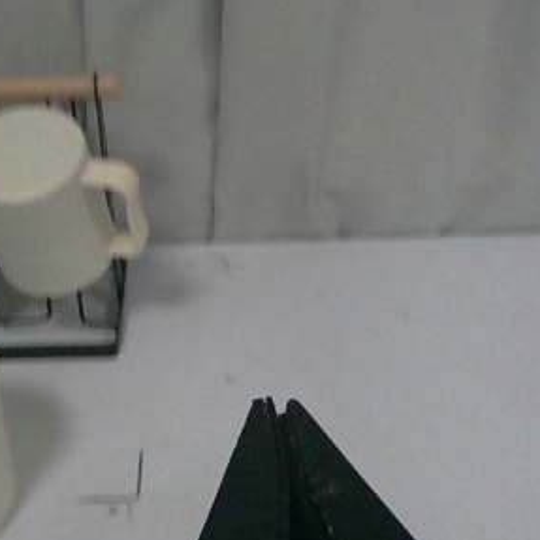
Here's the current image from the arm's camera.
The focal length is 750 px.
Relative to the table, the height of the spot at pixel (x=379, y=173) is 2.7 inches.
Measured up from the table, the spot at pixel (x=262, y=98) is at 5.6 inches.
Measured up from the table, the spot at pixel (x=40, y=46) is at 7.3 inches.
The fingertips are 10.4 inches off the table.
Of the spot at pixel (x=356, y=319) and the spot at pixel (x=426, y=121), the spot at pixel (x=356, y=319) is lower.
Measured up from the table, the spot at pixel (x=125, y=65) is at 6.7 inches.
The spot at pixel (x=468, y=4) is 8.1 inches above the table.
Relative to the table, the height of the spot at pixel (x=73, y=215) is 4.8 inches.
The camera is 13.2 inches above the table.
